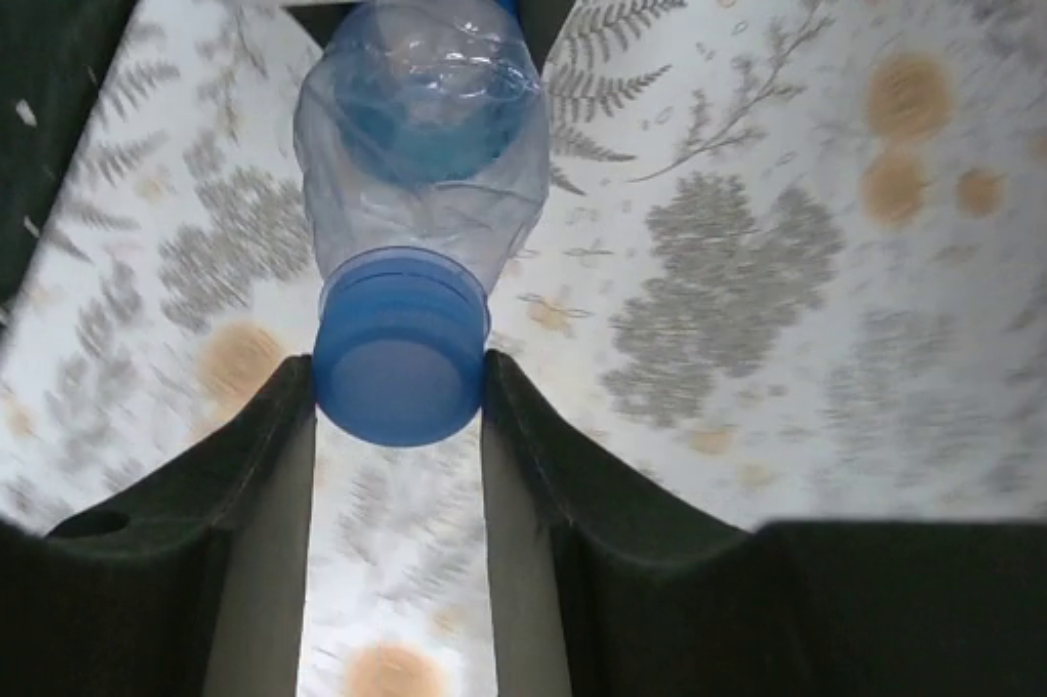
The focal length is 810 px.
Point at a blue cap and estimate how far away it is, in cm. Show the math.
Position in the image: (402, 329)
Opposite edges: (390, 446), (411, 248)
Span in the image = sqrt((411 - 390)**2 + (446 - 248)**2) = 199 px
Actual span ~ 3.6 cm
Depth = focal length * actual span / span in the image = 810 * 3.6 / 199 = 14.7 cm
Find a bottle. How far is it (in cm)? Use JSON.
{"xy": [421, 109], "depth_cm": 19.1}
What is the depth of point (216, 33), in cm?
36.2
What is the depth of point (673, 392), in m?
0.374
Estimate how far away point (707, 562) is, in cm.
4.2
